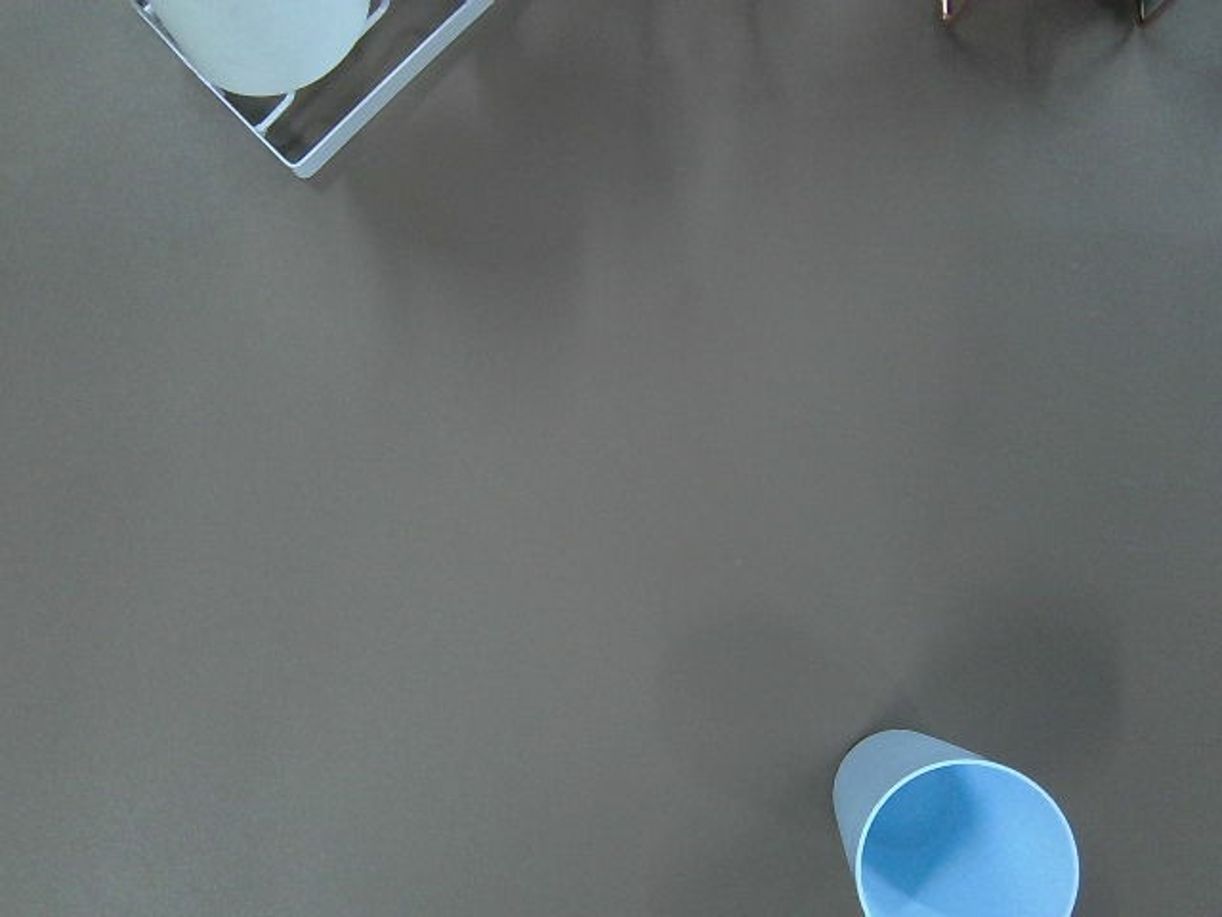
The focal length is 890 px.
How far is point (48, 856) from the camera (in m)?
0.39
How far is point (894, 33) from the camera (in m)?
0.40
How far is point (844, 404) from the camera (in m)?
0.39
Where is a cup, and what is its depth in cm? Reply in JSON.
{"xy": [951, 835], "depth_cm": 36.7}
